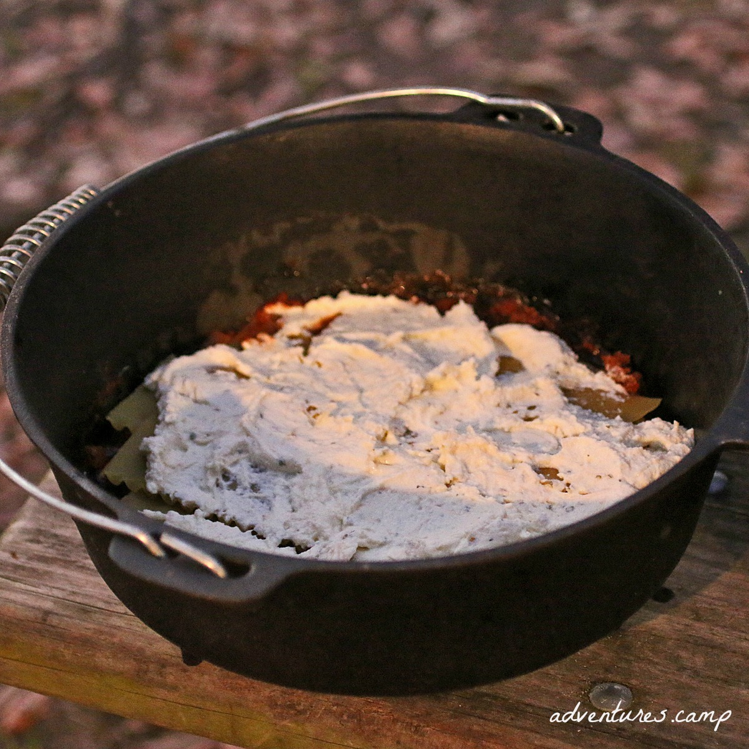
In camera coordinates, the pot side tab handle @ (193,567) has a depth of 53.4 cm.
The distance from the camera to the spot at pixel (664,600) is 66.3 cm.
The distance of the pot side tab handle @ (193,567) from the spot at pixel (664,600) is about 24.5 cm.
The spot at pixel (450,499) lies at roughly 65.3 cm from the camera.
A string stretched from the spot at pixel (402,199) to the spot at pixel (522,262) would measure 7.6 cm.
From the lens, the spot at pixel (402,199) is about 78.5 cm away.
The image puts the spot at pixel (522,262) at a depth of 77.9 cm.
